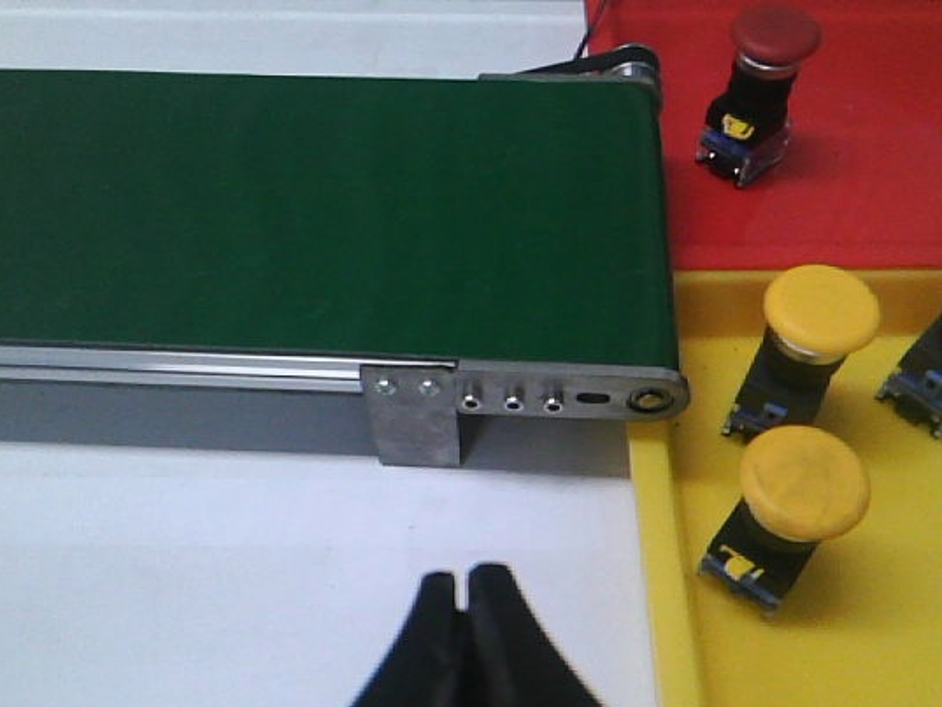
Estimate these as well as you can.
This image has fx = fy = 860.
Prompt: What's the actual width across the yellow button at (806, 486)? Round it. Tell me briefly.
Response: 4 cm wide.

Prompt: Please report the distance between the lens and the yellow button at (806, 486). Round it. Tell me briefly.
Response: That's 26 cm.

